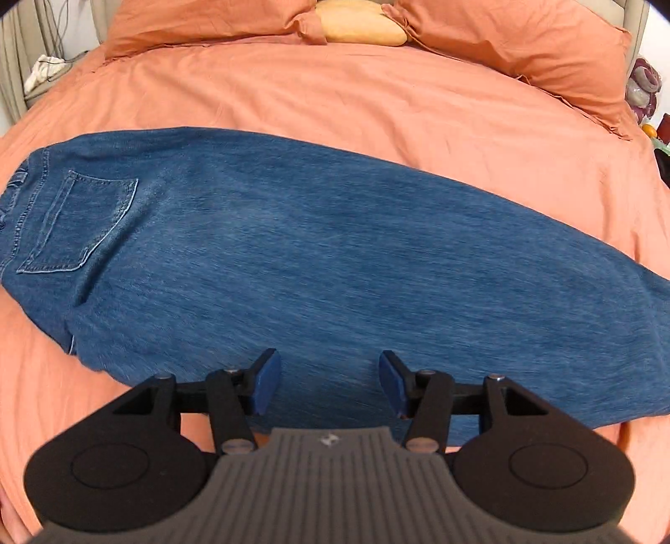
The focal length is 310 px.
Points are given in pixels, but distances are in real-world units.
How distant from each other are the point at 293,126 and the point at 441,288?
25.8 cm

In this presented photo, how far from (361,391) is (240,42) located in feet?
2.386

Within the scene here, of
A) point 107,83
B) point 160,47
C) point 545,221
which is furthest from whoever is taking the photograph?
point 160,47

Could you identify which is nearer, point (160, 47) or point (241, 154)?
point (241, 154)

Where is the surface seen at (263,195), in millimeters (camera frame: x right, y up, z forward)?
(-63, 77, 263)

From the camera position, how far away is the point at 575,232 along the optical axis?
25.2cm

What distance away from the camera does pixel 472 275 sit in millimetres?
229

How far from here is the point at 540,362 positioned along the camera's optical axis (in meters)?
0.200

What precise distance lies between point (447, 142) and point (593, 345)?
280 mm

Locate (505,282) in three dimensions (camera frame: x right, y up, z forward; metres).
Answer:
(0.138, 0.001, 0.225)

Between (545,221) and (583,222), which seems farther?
(583,222)

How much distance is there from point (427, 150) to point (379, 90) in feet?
0.496

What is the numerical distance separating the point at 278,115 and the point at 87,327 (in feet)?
1.055

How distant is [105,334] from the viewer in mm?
178

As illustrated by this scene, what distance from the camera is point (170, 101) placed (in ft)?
1.253

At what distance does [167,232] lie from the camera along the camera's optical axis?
0.781 ft

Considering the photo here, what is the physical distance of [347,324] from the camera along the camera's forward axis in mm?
209

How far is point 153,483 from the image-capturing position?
4.1 cm

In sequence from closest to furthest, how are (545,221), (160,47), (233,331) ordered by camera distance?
(233,331), (545,221), (160,47)

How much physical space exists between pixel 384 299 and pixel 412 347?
0.039 metres

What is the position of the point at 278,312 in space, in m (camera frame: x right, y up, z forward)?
(-0.038, -0.020, 0.210)

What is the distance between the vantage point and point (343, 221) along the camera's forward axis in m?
0.246
